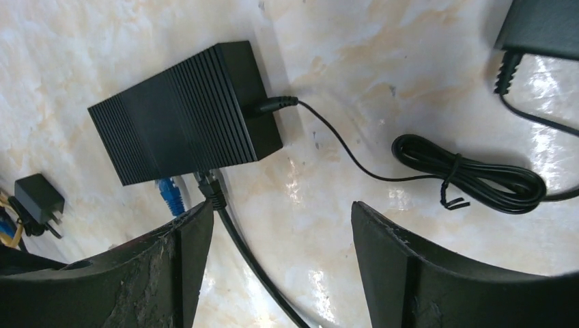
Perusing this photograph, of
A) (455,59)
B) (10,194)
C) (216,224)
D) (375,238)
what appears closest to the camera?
(375,238)

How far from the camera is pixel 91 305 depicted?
0.06 metres

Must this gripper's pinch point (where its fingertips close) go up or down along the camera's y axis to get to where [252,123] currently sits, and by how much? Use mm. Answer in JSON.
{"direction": "up", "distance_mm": 44}

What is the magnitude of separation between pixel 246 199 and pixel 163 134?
2.86 inches

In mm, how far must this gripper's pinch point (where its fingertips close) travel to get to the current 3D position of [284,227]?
66

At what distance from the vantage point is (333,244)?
0.20 meters

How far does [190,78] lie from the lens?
16.5 centimetres

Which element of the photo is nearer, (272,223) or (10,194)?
(272,223)

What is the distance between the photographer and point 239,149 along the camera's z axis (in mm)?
167

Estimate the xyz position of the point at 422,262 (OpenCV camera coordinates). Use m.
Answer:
(0.034, 0.025, 0.074)

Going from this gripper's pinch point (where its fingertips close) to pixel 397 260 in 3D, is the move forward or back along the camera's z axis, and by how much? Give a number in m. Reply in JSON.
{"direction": "back", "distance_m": 0.061}

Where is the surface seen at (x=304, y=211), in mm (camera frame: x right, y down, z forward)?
(10, 30, 197)

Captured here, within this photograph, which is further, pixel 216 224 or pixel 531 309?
pixel 216 224

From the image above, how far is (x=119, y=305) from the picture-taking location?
65mm

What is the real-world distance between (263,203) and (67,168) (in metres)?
0.26

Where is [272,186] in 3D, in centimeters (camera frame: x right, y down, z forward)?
(-1.2, 1.4, 20.2)

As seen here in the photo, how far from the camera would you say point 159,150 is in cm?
20.0

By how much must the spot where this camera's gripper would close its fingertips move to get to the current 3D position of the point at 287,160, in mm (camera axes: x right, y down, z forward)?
(2, -24, 40)

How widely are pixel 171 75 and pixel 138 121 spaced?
0.05 metres

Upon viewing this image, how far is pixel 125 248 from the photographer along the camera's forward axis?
8.7cm

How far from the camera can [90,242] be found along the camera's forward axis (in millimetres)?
366

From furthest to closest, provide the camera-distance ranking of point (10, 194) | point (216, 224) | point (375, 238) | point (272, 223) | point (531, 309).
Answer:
1. point (10, 194)
2. point (216, 224)
3. point (272, 223)
4. point (375, 238)
5. point (531, 309)

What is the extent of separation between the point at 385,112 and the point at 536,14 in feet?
0.22

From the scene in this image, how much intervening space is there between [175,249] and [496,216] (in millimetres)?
148

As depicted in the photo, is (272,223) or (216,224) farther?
(216,224)

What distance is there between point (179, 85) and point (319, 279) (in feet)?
0.53

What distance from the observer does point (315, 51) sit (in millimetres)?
156
